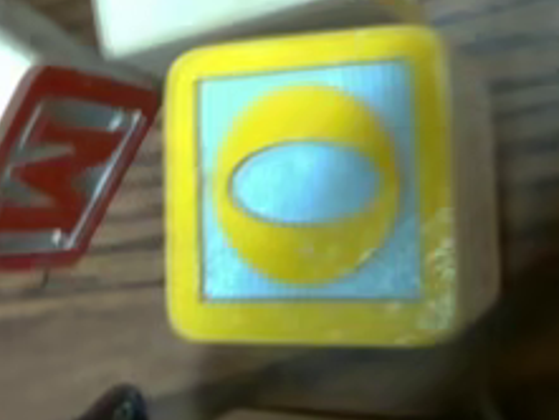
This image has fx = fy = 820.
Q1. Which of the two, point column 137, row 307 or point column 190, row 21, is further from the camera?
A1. Point column 137, row 307

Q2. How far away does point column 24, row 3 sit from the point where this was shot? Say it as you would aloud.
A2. One hundred thirty-one millimetres

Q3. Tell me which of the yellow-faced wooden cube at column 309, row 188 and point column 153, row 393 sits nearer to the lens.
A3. The yellow-faced wooden cube at column 309, row 188

